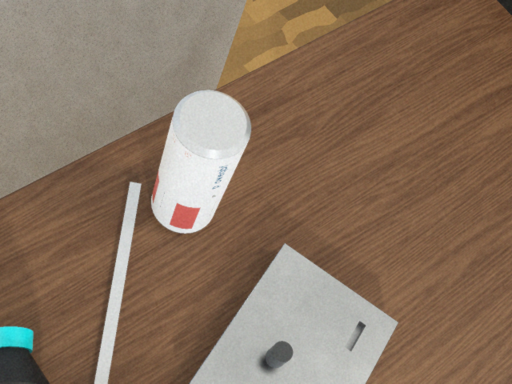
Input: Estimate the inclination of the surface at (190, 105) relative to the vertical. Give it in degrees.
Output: 90°
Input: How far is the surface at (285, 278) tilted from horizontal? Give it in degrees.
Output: 0°
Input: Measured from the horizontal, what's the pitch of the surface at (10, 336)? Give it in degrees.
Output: 3°
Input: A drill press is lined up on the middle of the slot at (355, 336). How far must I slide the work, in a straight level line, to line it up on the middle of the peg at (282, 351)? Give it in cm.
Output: 6.7 cm
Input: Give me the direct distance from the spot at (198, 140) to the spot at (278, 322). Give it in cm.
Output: 16.4 cm
